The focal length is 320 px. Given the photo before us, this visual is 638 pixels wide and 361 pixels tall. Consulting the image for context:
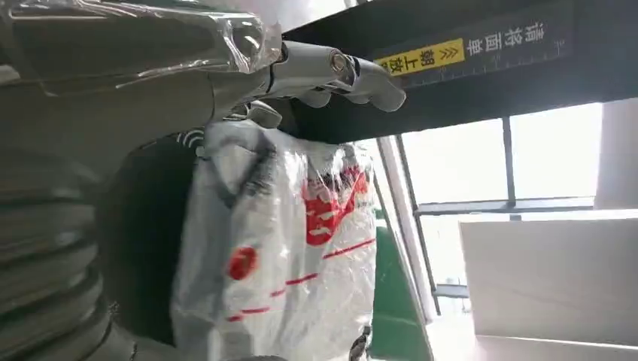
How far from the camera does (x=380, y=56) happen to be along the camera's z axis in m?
0.36

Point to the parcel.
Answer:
(286,249)

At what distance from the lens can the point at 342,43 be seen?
0.37 m
